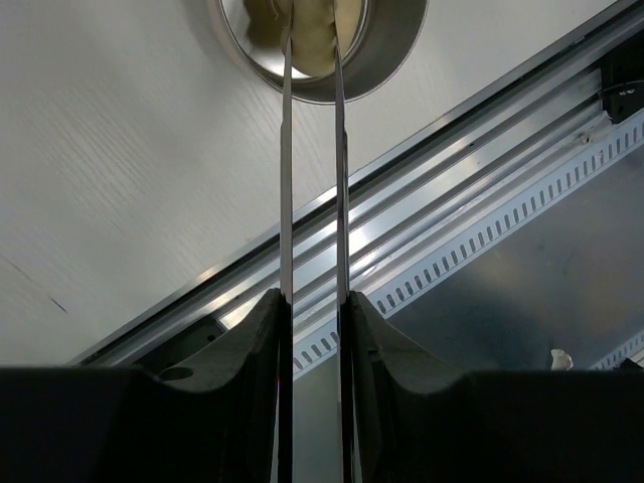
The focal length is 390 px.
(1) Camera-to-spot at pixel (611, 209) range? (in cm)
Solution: roughly 44.6 cm
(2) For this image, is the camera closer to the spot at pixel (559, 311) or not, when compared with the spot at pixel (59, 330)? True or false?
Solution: false
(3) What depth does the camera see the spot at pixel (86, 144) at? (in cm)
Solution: roughly 24.0 cm
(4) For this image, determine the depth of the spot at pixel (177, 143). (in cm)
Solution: roughly 25.8 cm
